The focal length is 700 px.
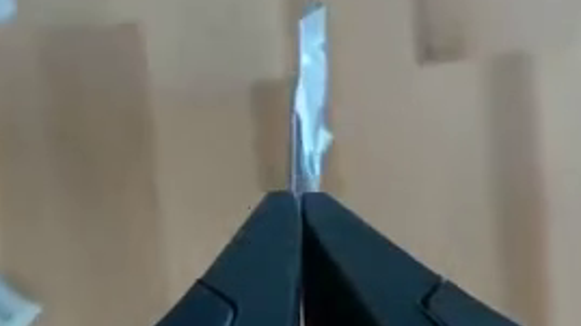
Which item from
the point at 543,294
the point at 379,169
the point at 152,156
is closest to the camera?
the point at 152,156

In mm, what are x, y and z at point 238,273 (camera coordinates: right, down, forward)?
(-6, 12, 78)

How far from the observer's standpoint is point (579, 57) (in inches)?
9.76

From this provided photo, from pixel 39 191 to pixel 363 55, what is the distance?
104mm

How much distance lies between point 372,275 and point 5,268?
138 millimetres

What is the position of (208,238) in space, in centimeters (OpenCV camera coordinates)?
(-2.4, 2.2, 20.7)

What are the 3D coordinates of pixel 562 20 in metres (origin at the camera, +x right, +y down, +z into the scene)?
(0.093, -0.049, 0.244)

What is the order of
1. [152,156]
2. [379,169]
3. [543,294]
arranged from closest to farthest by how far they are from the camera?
[152,156], [379,169], [543,294]

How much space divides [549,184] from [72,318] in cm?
16.2

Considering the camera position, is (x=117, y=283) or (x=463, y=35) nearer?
(x=117, y=283)

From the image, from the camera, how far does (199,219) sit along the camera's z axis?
0.20m

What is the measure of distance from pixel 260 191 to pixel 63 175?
0.06m

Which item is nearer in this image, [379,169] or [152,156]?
[152,156]

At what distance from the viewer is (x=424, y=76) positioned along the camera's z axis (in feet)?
0.74

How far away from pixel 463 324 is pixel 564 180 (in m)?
0.20

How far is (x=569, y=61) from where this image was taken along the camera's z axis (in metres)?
0.25

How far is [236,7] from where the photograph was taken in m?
0.20

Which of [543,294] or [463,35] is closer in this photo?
[463,35]

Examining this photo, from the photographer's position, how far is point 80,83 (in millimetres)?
189

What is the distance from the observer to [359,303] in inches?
2.98

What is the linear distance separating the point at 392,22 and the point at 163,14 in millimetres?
72

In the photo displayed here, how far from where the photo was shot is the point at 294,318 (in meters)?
0.07

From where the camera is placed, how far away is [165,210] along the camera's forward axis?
20.1cm
